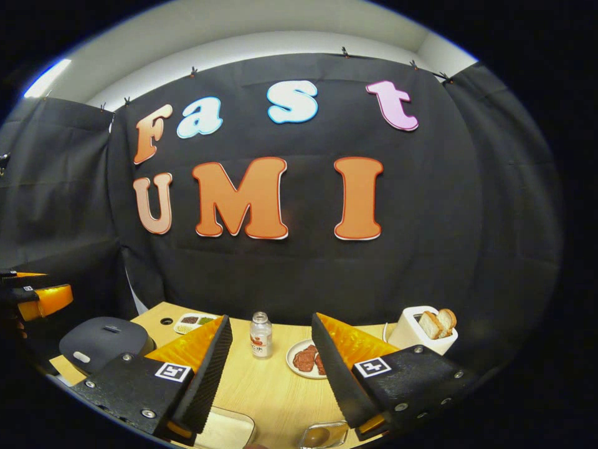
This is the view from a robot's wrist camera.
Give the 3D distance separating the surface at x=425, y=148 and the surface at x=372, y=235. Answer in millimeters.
438
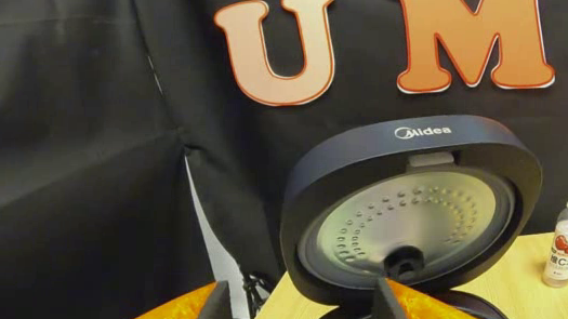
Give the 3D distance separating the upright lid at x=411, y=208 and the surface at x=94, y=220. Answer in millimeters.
704
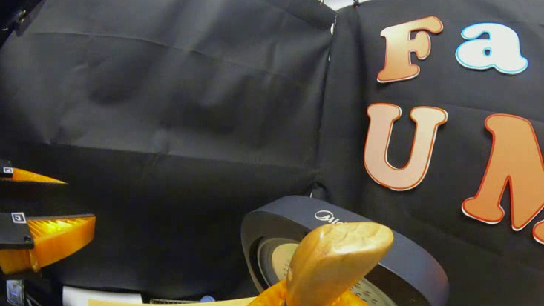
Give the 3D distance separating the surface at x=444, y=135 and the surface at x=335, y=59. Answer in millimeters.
682
